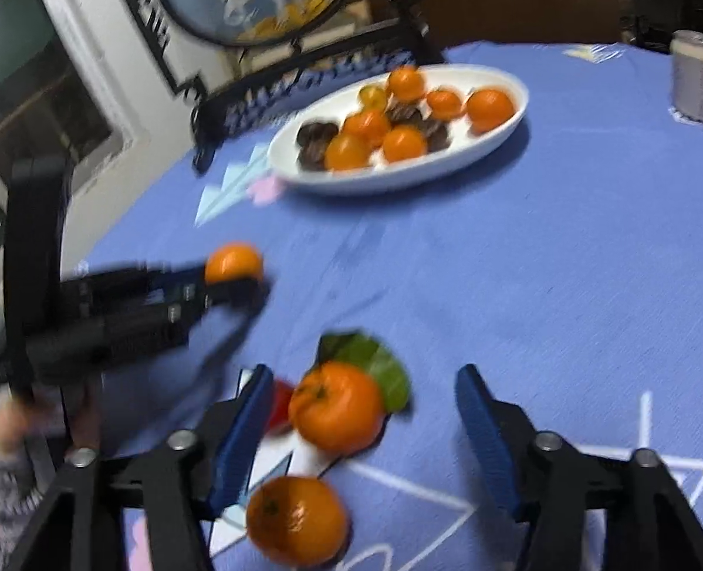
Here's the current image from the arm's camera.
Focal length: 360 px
how far away is pixel x=479, y=145 from the camera in this shot
Use meters.
Answer: Approx. 0.222 m
From the camera, how far is pixel x=139, y=331, in meters?
Answer: Approx. 0.142 m
What distance separates pixel x=127, y=410 from the camera, in meters?
Answer: Approx. 0.215 m
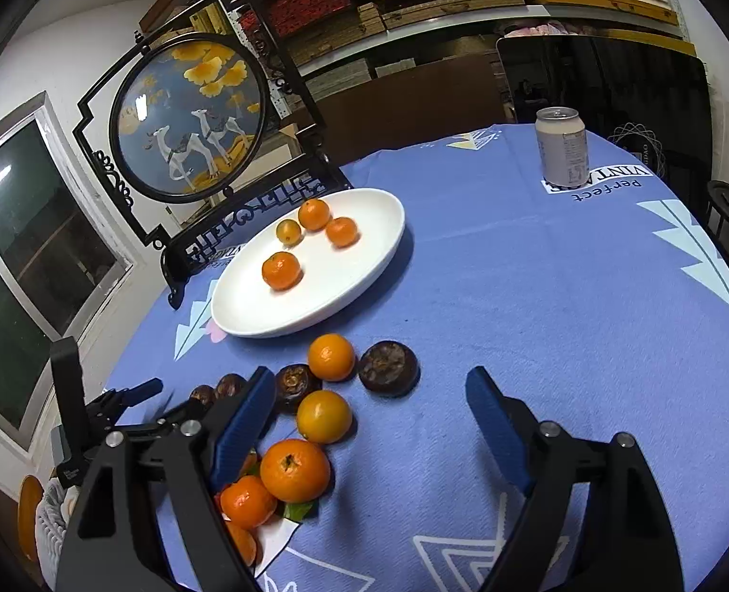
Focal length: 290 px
how far away is pixel x=318, y=116 from the camera in this shot
Use meters.
Answer: Approx. 0.413 m
From the camera, how far is pixel x=385, y=516, in meters?
Answer: Approx. 0.137 m
What distance separates pixel x=336, y=170 from the camera, in meters?
Answer: Approx. 0.445 m
